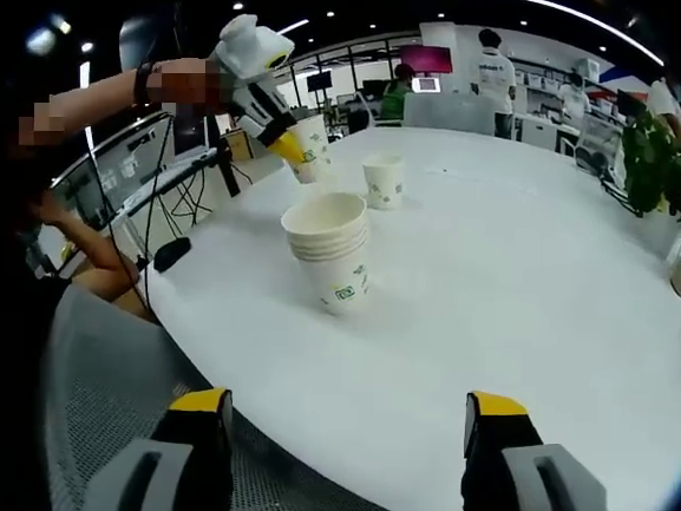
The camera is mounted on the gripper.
Q1. Tell me the width of the cup near (384, 169) in the real world. Answer in cm. No need to be exact.
A1. The cup near (384, 169) is approximately 6 centimetres in width.

Q2. How far is the cup near (384, 169) from where the picture was taken? Answer in cm. No need to be exact.
A2. Along the camera's viewing axis, the cup near (384, 169) is 36 centimetres out.

